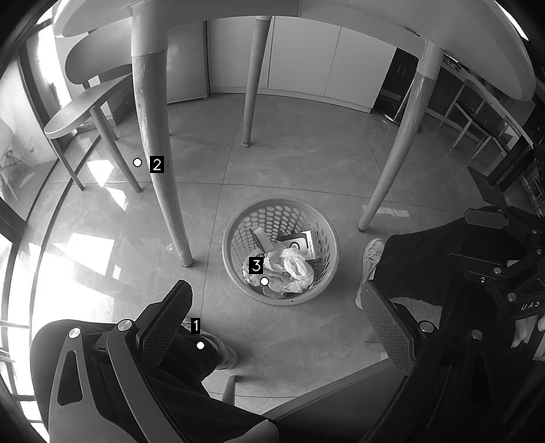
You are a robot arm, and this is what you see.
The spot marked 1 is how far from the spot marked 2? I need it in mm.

926

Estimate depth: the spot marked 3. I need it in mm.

529

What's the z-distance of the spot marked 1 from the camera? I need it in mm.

365

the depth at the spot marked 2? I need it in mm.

856

